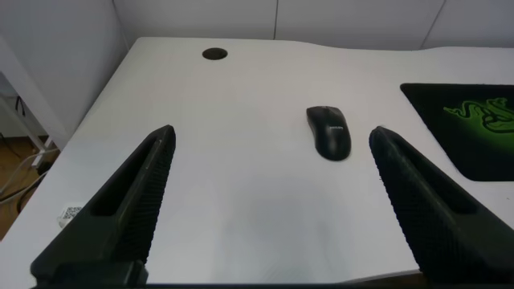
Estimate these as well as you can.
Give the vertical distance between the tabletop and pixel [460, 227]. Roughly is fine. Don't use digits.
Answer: Twenty-three centimetres.
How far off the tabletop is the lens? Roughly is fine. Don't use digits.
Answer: Thirty centimetres.
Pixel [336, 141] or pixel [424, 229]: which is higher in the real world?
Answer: Pixel [424, 229].
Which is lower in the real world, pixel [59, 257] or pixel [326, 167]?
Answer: Pixel [326, 167].
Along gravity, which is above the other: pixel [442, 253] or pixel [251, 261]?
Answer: Pixel [442, 253].
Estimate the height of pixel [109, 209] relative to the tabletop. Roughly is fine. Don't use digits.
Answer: Twenty-two centimetres.
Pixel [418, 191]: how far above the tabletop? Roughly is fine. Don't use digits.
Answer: Twenty-two centimetres.
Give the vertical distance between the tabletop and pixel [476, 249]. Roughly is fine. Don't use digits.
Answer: Twenty-three centimetres.
